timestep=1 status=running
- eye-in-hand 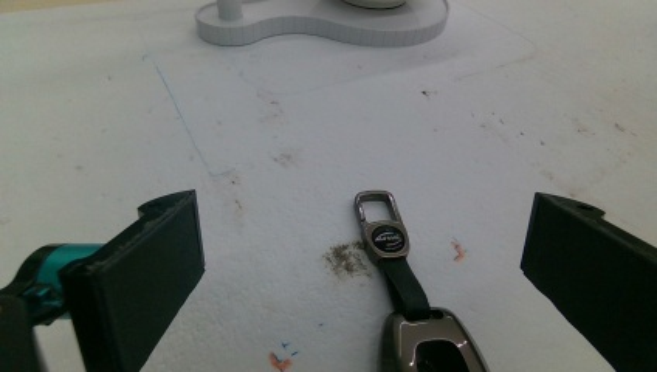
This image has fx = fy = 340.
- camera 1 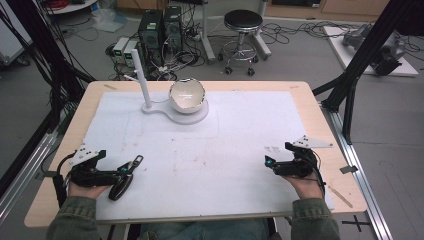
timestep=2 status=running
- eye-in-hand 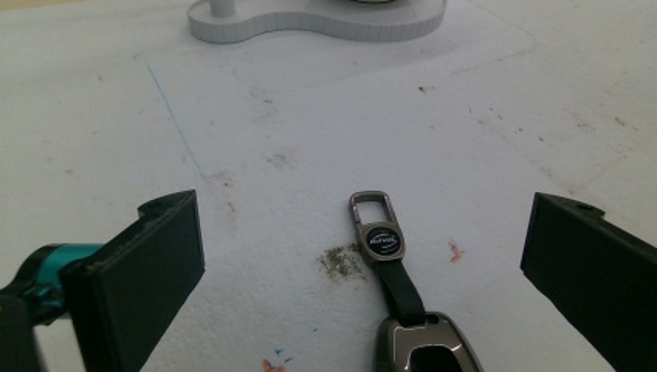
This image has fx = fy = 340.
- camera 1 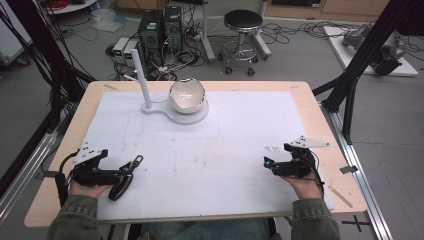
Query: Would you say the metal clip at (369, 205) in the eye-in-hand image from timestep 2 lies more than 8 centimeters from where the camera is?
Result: Yep.
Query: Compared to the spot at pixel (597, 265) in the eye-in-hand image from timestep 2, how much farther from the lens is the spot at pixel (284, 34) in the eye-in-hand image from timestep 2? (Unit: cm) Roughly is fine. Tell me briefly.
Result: 22 centimeters, approximately.
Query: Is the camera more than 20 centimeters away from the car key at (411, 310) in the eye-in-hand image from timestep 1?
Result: Nope.
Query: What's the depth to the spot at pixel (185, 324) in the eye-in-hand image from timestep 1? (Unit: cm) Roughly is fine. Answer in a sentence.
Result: The camera is 13 centimeters from the spot at pixel (185, 324) in the eye-in-hand image from timestep 1.
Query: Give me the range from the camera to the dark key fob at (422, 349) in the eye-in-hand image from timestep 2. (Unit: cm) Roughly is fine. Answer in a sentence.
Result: The camera is 12 centimeters from the dark key fob at (422, 349) in the eye-in-hand image from timestep 2.
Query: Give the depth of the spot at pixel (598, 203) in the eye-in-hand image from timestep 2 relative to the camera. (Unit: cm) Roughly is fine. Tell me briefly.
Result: Close to 19 centimeters.
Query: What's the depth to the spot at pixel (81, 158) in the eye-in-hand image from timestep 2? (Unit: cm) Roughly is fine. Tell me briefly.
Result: Looks like 19 centimeters.
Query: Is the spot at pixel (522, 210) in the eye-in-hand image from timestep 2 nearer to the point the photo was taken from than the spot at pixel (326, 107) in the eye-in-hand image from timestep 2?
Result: Yep.
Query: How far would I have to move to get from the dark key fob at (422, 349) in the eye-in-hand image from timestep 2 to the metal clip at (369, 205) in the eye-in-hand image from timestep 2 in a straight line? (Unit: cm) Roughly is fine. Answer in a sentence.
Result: It's about 8 centimeters.
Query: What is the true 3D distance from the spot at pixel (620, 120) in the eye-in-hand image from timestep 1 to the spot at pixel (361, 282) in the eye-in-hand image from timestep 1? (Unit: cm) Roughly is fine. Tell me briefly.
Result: Looks like 25 centimeters.
